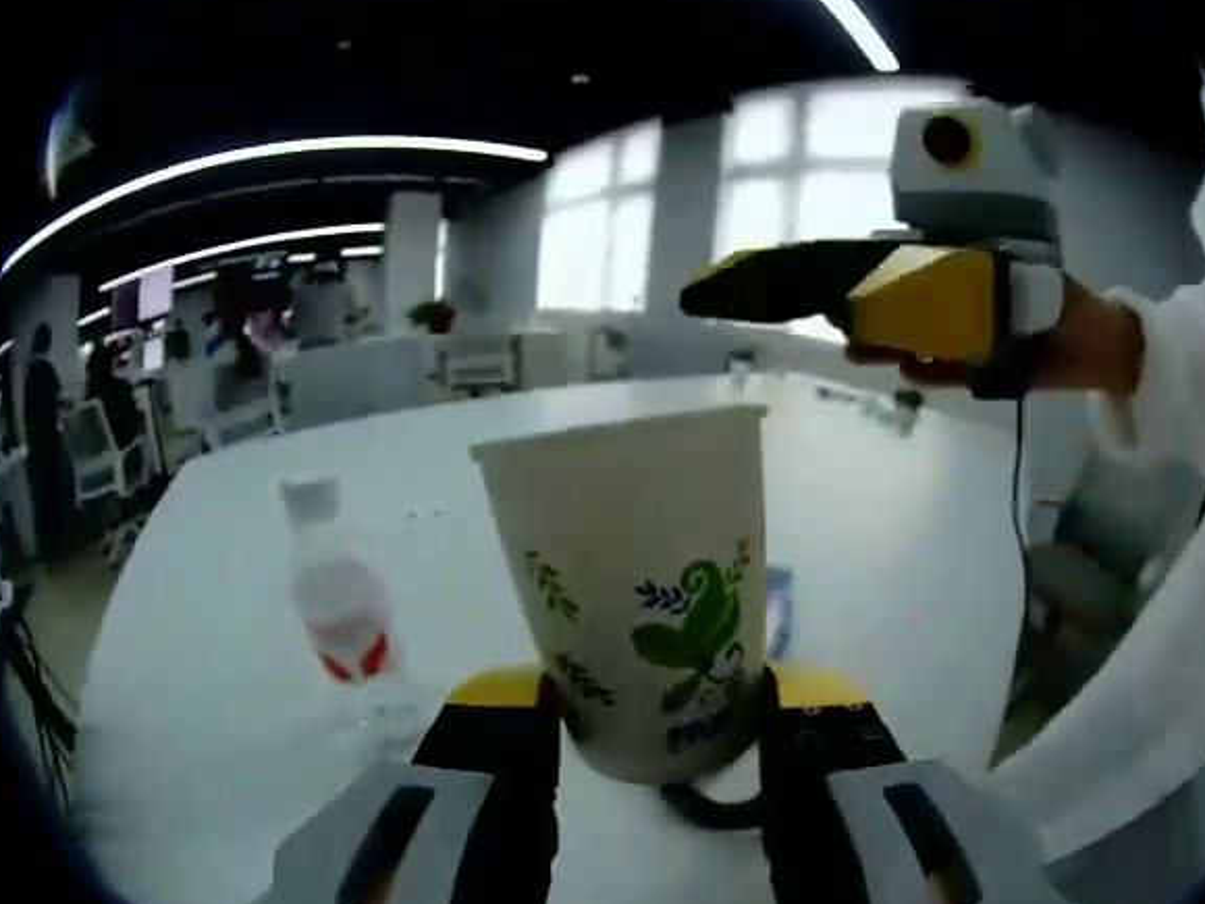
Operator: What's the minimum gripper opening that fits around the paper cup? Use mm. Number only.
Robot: 47
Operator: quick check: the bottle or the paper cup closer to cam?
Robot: paper cup
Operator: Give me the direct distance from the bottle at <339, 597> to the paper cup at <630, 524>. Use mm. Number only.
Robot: 193
